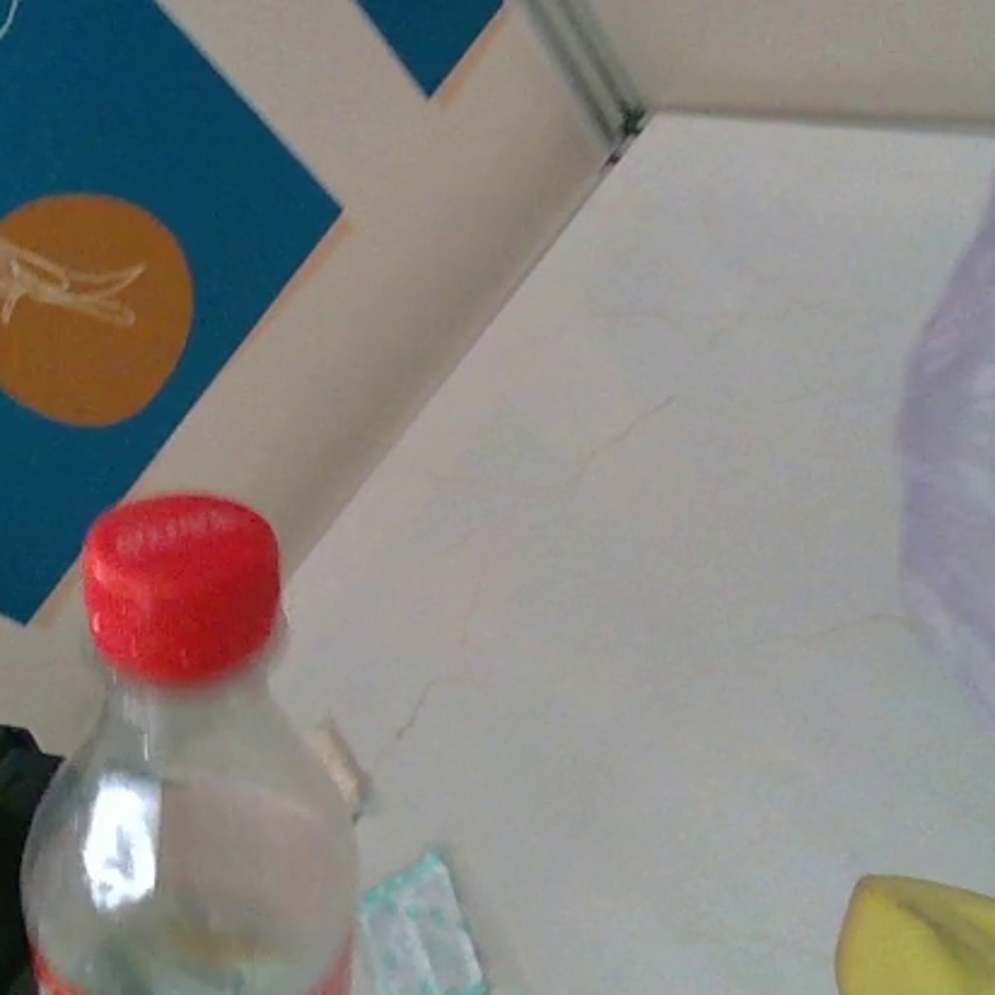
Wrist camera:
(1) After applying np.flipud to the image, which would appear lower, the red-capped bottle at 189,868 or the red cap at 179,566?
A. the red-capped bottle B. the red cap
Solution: B
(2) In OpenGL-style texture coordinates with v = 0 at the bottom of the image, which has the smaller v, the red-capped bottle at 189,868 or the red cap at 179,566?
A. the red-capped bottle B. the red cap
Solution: A
